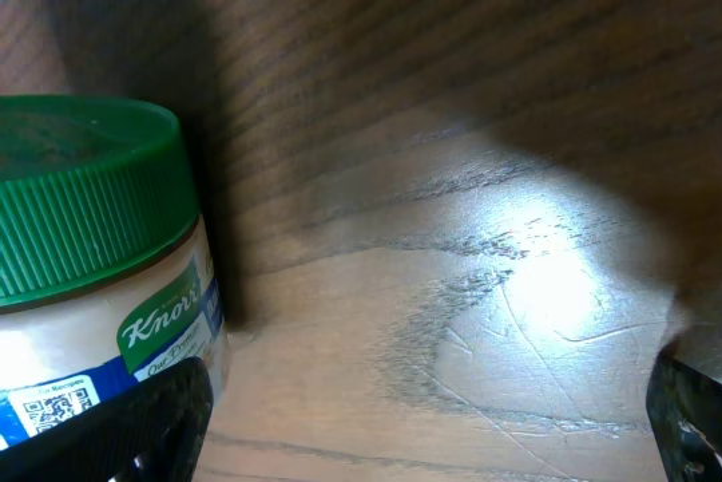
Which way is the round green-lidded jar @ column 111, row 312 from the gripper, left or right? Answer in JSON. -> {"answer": "left"}
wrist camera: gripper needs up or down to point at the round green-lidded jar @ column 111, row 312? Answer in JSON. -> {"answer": "up"}
